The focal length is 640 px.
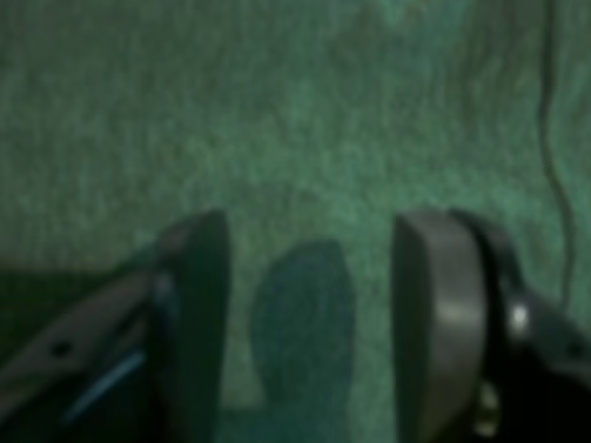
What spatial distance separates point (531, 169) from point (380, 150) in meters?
0.046

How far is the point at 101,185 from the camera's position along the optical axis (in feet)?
0.494

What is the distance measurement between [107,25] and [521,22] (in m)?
0.108

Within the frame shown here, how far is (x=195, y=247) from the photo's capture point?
0.105 meters

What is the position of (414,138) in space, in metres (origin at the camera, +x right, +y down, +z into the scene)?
(0.032, -0.022, 0.173)

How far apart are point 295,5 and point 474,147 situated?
0.061 metres

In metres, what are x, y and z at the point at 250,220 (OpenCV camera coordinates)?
(-0.011, 0.000, 0.160)

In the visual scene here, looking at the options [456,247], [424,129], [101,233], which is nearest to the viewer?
[456,247]

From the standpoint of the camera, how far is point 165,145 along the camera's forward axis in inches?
6.08

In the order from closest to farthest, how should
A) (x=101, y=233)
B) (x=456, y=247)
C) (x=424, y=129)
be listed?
(x=456, y=247) → (x=101, y=233) → (x=424, y=129)

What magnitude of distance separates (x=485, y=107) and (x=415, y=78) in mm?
23

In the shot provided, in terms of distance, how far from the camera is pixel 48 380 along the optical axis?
0.076m

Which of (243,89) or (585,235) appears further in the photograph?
(585,235)

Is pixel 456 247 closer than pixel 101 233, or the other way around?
pixel 456 247

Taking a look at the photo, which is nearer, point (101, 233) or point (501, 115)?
point (101, 233)

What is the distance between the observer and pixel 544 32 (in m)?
0.180

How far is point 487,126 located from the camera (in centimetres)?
17.8

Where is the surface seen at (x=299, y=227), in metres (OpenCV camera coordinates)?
(0.001, 0.002, 0.164)

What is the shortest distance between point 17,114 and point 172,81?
3.4 cm

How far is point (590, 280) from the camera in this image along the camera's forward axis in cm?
18.5

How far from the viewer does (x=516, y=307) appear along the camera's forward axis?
8.6 cm

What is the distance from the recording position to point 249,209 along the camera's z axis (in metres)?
0.160
